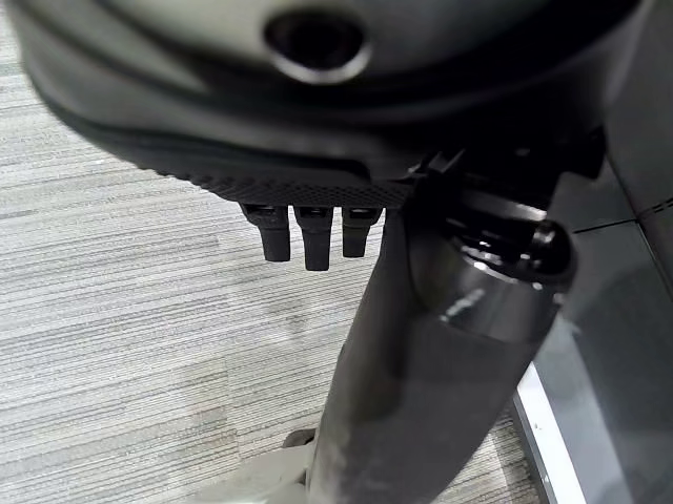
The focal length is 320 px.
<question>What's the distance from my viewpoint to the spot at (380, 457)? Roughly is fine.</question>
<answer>Maybe 9 cm.</answer>
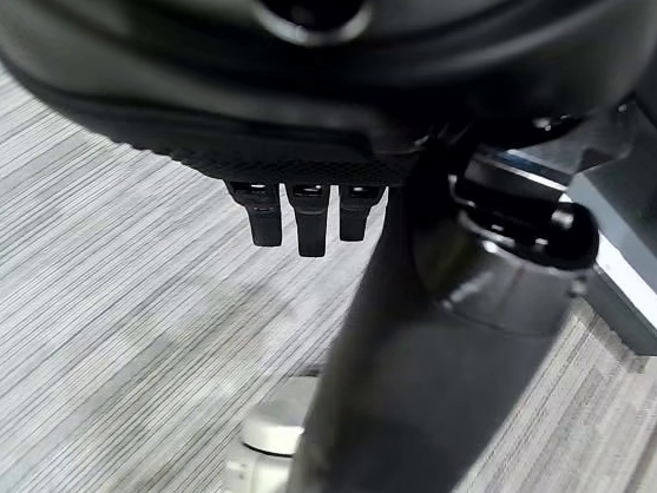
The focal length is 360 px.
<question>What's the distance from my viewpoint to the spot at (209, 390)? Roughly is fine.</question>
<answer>Maybe 57 cm.</answer>
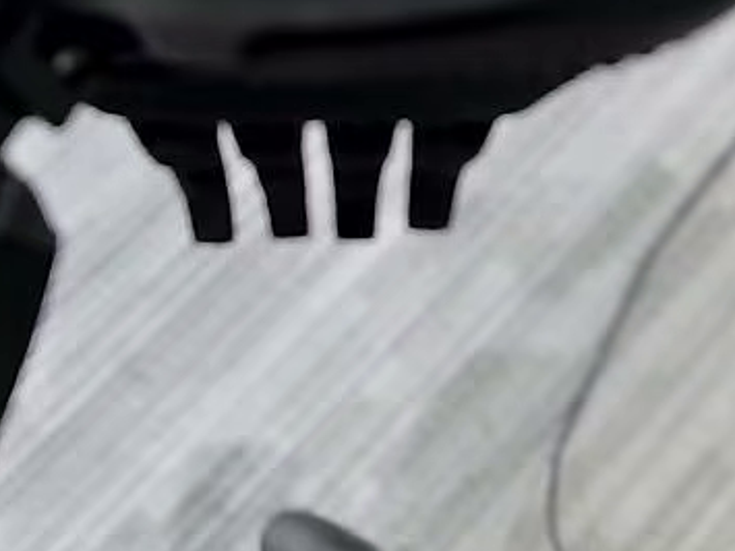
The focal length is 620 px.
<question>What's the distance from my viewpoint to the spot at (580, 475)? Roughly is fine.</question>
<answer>Maybe 62 cm.</answer>
